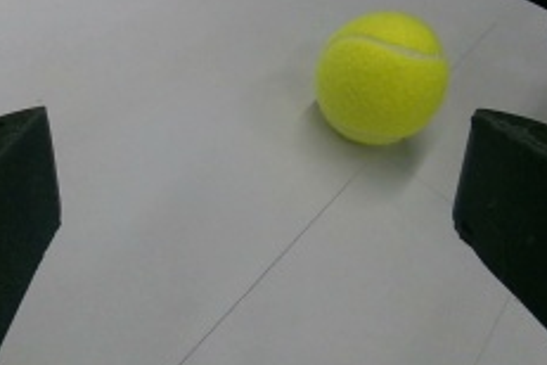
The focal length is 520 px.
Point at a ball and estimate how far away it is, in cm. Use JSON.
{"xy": [380, 77], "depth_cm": 23.9}
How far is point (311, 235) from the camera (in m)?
0.243
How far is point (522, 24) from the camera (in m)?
0.396
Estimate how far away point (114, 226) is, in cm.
22.7
